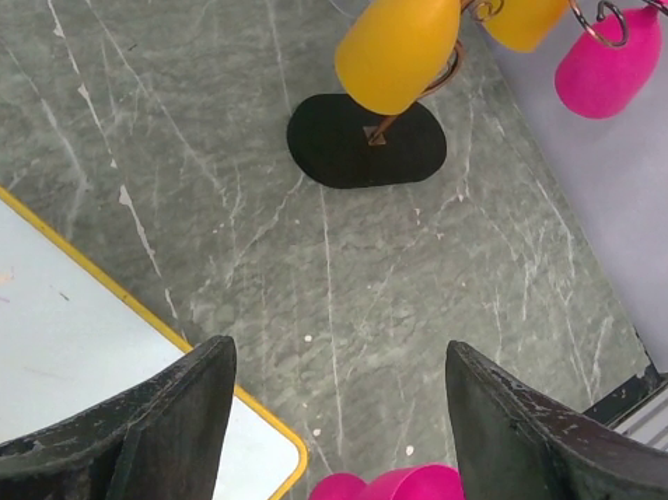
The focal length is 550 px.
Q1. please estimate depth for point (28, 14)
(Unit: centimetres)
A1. 57 cm

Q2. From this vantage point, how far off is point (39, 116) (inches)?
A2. 21 in

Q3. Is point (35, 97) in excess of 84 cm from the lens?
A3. No

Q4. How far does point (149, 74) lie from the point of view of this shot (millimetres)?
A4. 602 mm

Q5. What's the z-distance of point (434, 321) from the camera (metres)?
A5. 0.64 m

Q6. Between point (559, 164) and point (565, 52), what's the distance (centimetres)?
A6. 16 cm

